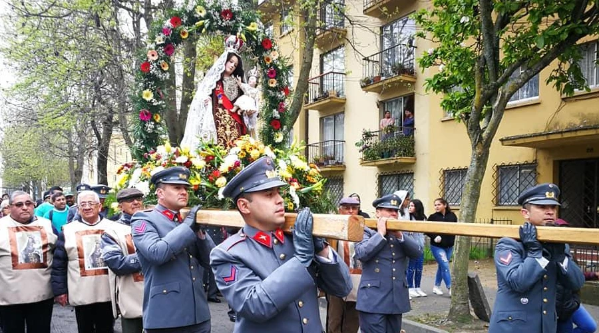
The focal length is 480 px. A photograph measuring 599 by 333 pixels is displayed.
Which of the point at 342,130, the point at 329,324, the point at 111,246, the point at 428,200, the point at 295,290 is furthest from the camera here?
the point at 342,130

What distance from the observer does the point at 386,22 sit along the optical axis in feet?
58.0

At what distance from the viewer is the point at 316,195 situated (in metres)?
5.40

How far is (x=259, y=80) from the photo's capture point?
721 cm

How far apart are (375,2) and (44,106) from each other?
11.1 m

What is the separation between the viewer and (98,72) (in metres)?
13.3

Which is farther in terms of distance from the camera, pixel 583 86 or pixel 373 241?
pixel 583 86

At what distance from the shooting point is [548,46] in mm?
6586

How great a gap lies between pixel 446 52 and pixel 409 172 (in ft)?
31.4

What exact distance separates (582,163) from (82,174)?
22.1 metres

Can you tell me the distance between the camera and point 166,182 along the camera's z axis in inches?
146

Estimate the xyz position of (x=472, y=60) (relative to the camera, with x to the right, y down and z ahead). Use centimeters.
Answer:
(264, -162, 734)

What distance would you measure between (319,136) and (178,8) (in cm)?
1502

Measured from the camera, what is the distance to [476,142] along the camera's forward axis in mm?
6516

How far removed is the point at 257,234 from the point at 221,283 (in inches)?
12.2

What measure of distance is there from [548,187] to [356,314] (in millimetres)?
2676

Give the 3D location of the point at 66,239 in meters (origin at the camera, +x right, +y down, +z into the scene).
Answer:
(-2.37, 0.74, 4.91)

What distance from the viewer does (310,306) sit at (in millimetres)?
2531

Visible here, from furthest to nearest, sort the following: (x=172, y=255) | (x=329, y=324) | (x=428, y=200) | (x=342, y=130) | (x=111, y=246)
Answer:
(x=342, y=130) > (x=428, y=200) > (x=329, y=324) > (x=111, y=246) > (x=172, y=255)

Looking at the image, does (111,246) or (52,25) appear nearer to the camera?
(111,246)

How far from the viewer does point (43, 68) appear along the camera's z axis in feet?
42.5

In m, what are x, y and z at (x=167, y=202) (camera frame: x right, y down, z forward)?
(-1.04, 0.29, 3.79)

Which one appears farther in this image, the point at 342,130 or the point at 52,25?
the point at 342,130
